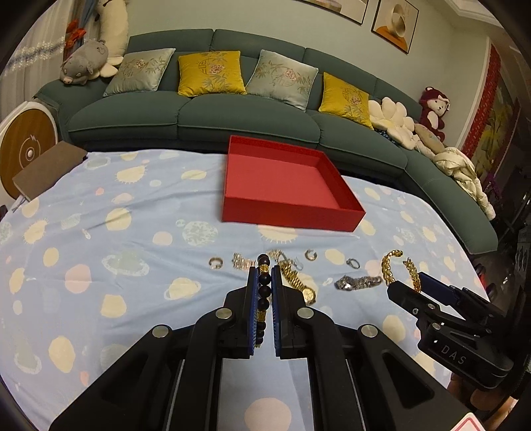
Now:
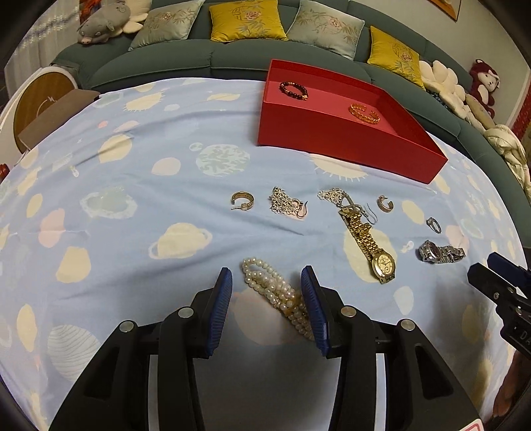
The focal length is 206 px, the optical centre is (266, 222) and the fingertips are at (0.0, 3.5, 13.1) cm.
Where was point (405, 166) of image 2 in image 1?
[330, 223]
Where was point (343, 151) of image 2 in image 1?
[281, 220]
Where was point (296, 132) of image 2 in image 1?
[247, 213]
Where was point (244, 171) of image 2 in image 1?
[214, 242]
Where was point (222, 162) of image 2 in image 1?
[200, 236]
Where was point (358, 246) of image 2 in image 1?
[290, 285]
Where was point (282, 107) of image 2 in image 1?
[237, 199]
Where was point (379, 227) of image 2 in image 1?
[305, 272]
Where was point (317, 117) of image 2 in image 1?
[262, 203]
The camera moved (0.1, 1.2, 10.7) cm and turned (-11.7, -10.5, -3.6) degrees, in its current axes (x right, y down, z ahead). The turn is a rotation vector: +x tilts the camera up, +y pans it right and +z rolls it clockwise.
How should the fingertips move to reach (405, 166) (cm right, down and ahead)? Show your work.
Match in image 1: (330, 223)
Lens distortion: too large to triangulate
Depth ≈ 19.9 cm
Right of the camera ≈ 16.5 cm
Down from the camera ≈ -6.7 cm
Offset = (right, down, depth) − fingertips = (16.5, -6.7, 19.9) − (0.0, 3.5, 13.1) = (16.5, -10.2, 6.8) cm
Between the fingers? no
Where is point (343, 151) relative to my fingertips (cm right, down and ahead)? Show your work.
Match in image 1: (281, 220)
Lens distortion: too large to triangulate
Depth ≈ 19.6 cm
Right of the camera ≈ 8.0 cm
Down from the camera ≈ -7.5 cm
Offset = (right, down, depth) − fingertips = (8.0, -7.5, 19.6) − (0.0, 3.5, 13.1) = (8.0, -11.0, 6.5) cm
Between the fingers? no
